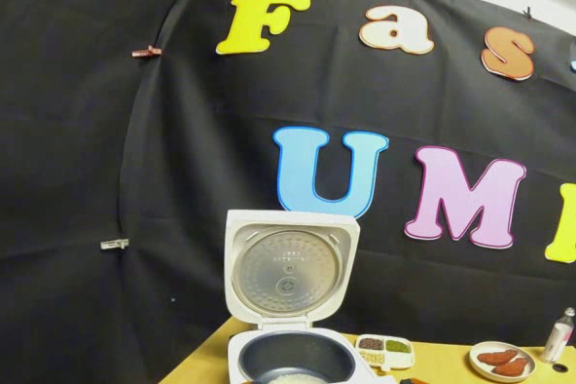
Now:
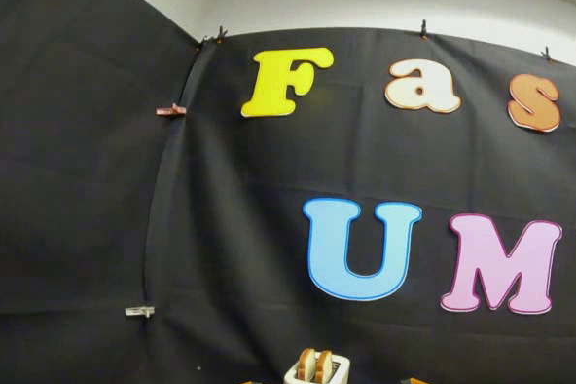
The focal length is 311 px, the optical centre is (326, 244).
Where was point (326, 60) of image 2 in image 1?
[303, 4]
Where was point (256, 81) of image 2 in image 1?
[232, 22]
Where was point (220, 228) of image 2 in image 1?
[192, 158]
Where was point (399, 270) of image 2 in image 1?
[365, 196]
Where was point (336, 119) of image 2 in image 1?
[309, 54]
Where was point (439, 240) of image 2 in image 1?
[404, 169]
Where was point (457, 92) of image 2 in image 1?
[432, 36]
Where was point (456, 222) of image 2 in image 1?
[422, 153]
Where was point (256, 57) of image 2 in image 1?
[233, 1]
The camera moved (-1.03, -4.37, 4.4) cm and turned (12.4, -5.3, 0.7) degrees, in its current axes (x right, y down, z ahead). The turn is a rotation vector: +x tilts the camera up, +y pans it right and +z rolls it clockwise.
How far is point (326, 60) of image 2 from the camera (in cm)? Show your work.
In image 1: (303, 4)
Lens distortion: too large to triangulate
Estimated depth ≈ 90.2 cm
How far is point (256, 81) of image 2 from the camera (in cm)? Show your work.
In image 1: (232, 22)
Lens distortion: too large to triangulate
Estimated depth ≈ 93.3 cm
